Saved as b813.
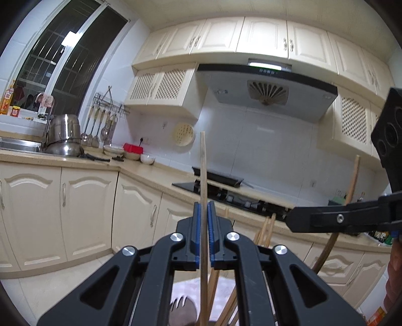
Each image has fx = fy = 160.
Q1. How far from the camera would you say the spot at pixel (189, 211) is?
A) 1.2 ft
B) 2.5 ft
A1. B) 2.5 ft

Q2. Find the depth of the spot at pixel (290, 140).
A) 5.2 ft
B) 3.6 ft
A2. B) 3.6 ft

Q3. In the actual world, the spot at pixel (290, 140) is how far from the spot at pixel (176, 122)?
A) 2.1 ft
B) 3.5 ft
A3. B) 3.5 ft

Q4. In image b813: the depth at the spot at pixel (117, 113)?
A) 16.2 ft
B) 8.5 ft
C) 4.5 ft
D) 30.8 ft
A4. C) 4.5 ft

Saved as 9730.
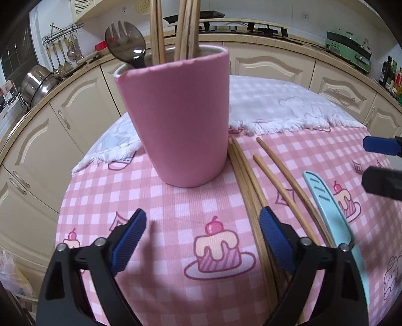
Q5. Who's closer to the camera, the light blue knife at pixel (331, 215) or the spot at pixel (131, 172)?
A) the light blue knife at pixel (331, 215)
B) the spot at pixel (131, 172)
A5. A) the light blue knife at pixel (331, 215)

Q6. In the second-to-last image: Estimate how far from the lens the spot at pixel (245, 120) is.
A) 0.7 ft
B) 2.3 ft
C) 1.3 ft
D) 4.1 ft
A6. D) 4.1 ft

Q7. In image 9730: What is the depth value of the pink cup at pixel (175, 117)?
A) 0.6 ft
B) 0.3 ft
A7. B) 0.3 ft

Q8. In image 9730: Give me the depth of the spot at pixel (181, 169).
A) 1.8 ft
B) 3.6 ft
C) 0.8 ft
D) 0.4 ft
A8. D) 0.4 ft

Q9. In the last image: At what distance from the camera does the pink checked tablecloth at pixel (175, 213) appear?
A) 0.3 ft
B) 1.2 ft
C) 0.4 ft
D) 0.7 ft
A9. C) 0.4 ft

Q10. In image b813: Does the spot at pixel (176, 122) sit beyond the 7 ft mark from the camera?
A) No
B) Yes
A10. A) No

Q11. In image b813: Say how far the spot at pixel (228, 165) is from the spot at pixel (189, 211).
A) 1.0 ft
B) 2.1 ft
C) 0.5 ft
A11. B) 2.1 ft

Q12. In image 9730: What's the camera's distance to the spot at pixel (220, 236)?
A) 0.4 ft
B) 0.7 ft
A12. A) 0.4 ft

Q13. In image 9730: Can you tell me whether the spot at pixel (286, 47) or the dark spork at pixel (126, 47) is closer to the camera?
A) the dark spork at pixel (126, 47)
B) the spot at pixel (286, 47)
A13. A) the dark spork at pixel (126, 47)

